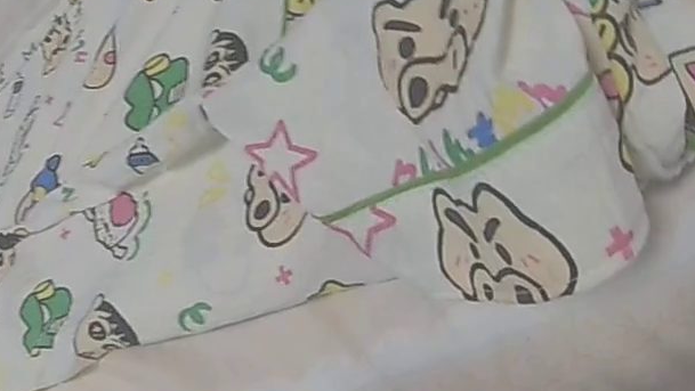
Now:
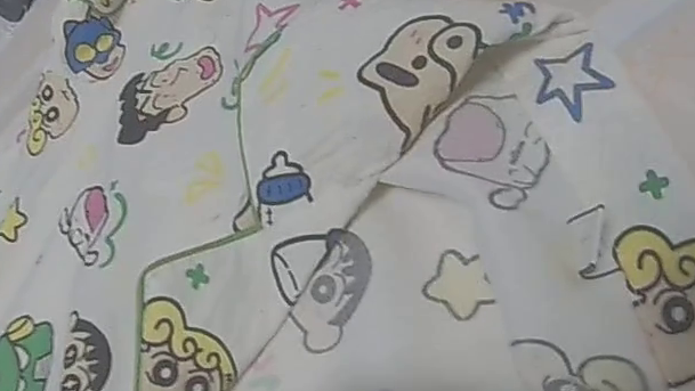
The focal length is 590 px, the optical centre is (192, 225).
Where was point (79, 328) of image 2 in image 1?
[220, 40]
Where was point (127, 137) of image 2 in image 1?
out of view
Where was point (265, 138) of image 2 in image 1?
out of view
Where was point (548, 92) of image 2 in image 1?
out of view
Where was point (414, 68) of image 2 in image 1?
out of view
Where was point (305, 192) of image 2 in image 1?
out of view
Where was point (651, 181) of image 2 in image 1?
out of view
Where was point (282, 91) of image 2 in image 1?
out of view
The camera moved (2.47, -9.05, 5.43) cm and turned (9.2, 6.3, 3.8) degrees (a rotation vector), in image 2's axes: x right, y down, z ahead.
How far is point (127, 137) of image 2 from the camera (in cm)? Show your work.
Same point in image 1: out of view, so can't triangulate
Depth ≈ 28.0 cm
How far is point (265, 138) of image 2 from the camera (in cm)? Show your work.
Same point in image 1: out of view, so can't triangulate
Depth ≈ 19.7 cm
